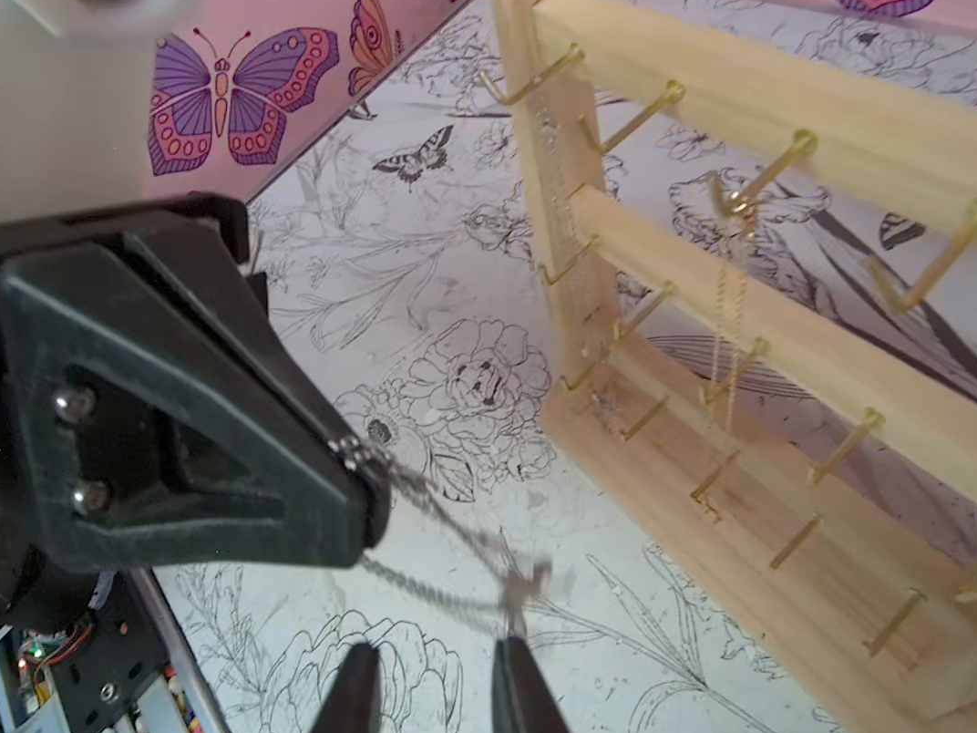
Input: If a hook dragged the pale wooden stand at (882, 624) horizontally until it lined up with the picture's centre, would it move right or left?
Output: left
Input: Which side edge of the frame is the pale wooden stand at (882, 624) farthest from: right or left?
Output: left
